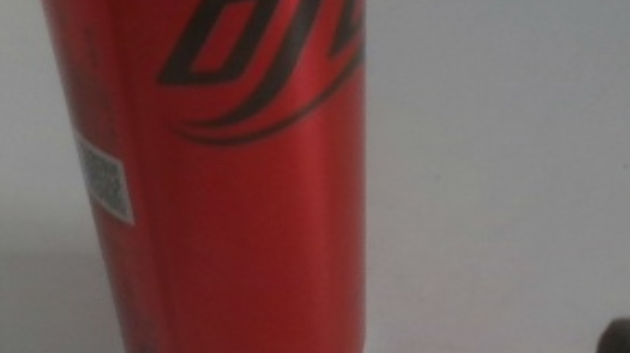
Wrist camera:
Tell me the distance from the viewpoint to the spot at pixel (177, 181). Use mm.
Somewhere near 161 millimetres.

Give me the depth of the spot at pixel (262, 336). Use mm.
Roughly 189 millimetres.

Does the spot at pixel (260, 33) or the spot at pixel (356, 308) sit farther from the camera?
That would be the spot at pixel (356, 308).

